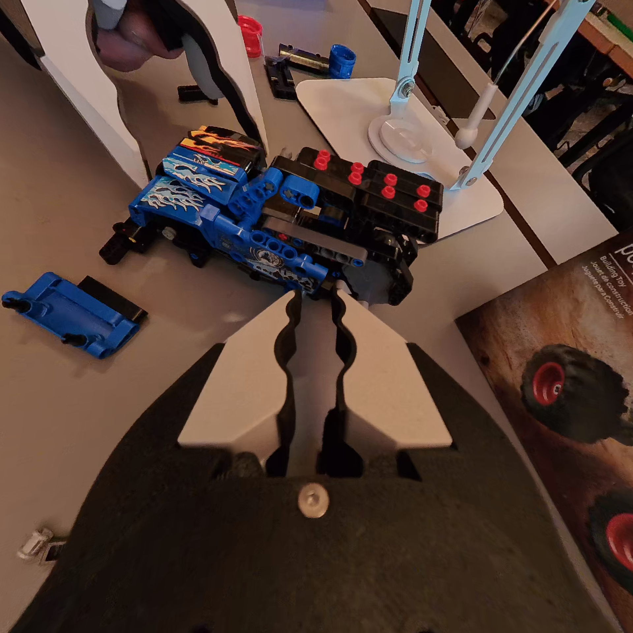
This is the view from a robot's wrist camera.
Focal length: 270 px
(1) How far is the surface at column 472, row 375 to the surface at column 596, row 495, in cm?
Solution: 8.7 centimetres
(2) How far is the surface at column 388, row 381 to the surface at column 519, row 349, in cm?
Solution: 14.7 centimetres
(3) How far is the surface at column 501, row 14 to the surface at column 517, row 471, in cm?
Solution: 317.6 centimetres
(4) depth check: the surface at column 501, row 14 vs the surface at column 388, row 381, which is farther
Solution: the surface at column 501, row 14
(5) Which of the surface at column 517, row 471 and the surface at column 596, row 495 is at the greater distance from the camera?
Solution: the surface at column 596, row 495
(6) How much more distant than the surface at column 519, row 349 is the surface at column 472, row 375, in cm?
Solution: 2.7 centimetres
(7) Find the depth of the surface at column 567, row 441. [cm]
Solution: 16.1 centimetres
